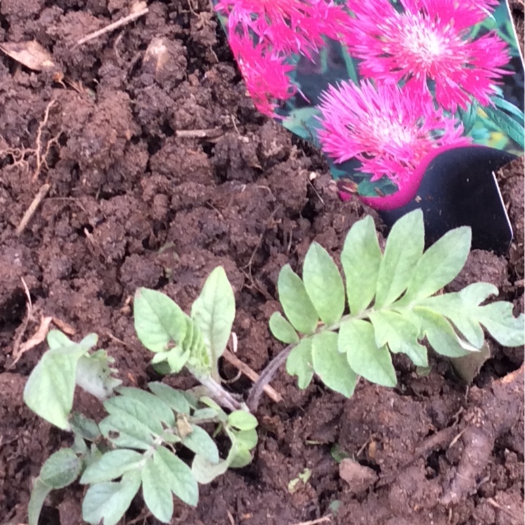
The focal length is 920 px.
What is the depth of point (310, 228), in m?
0.31
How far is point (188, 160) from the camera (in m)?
0.30
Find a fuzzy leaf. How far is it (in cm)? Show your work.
Location: (361, 264)
Opposite edges: (359, 312), (363, 219)
Apparent size = √((363 − 359)² + (312 − 219)²) = 93 px
Actual size ≈ 2.4 cm
Distance = focal length × actual size ÷ apparent size = 920 × 2.4 ÷ 93 = 23.7 cm
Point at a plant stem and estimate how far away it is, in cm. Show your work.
Location: (266, 377)
Opposite edges: (247, 406), (294, 343)
Apparent size = √((294 − 247)² + (406 − 343)²) = 79 px
Actual size ≈ 2.2 cm
Distance = focal length × actual size ÷ apparent size = 920 × 2.2 ÷ 79 = 25.6 cm
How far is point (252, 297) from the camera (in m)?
0.29
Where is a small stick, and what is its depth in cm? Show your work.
Location: (112, 26)
Opposite edges: (75, 44), (148, 9)
Apparent size = √((148 − 75)² + (44 − 9)²) = 81 px
Actual size ≈ 2.9 cm
Distance = focal length × actual size ÷ apparent size = 920 × 2.9 ÷ 81 = 32.9 cm
